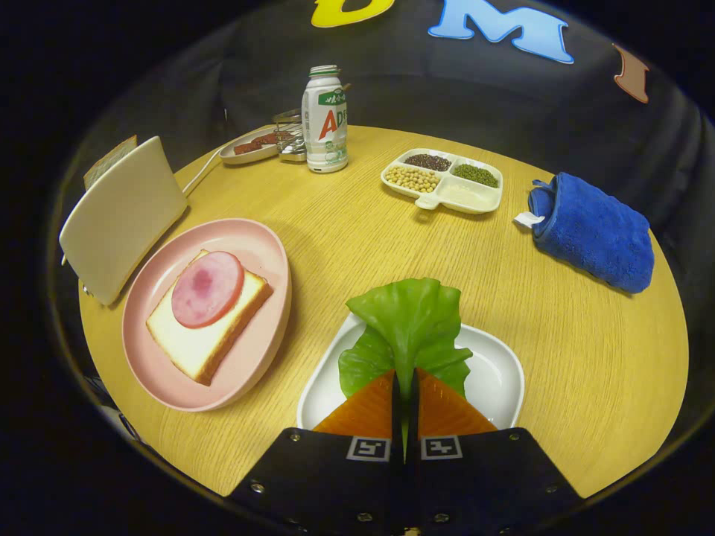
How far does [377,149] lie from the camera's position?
0.437 m

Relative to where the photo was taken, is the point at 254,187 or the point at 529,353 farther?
the point at 254,187

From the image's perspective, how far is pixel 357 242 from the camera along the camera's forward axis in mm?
268

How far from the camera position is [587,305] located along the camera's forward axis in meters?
0.188

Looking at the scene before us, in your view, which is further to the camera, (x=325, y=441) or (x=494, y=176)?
(x=494, y=176)

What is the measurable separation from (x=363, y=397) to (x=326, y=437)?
42 mm

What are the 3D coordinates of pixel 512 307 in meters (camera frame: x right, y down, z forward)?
(0.151, 0.045, 0.203)

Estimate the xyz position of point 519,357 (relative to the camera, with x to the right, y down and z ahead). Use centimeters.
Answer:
(14.1, 9.3, 16.8)

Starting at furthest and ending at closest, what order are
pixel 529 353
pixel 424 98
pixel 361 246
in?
1. pixel 424 98
2. pixel 361 246
3. pixel 529 353

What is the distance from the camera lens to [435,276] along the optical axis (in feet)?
0.767

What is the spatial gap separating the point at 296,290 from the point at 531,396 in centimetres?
24.6

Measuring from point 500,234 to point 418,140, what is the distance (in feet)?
1.190

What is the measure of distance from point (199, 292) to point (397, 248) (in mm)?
215

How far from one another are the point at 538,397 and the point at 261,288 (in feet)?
0.896

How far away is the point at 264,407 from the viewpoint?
0.161 m

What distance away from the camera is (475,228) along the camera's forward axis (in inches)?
10.96

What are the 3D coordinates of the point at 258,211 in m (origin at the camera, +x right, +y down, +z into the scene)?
(-0.140, -0.088, 0.312)

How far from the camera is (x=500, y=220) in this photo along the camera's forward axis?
287 mm

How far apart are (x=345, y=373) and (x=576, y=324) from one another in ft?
0.799

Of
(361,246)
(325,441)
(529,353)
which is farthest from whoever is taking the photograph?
(361,246)

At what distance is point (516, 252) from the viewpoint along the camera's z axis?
249 millimetres

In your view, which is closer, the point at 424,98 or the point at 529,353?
the point at 529,353

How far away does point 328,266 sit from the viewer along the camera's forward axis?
0.813 ft
